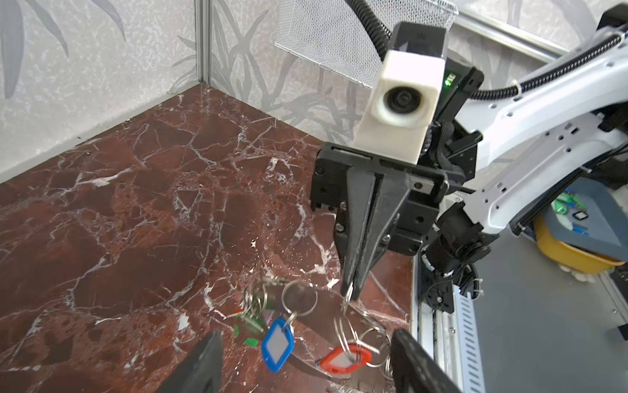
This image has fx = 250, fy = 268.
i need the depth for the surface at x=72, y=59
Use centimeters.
46.8 centimeters
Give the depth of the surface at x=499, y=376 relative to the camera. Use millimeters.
435 millimeters
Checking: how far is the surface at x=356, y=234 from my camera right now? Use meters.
0.162 meters
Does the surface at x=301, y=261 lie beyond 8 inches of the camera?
Yes
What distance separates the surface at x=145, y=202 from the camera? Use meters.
0.451 meters
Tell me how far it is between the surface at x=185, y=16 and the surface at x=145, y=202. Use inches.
20.2 inches
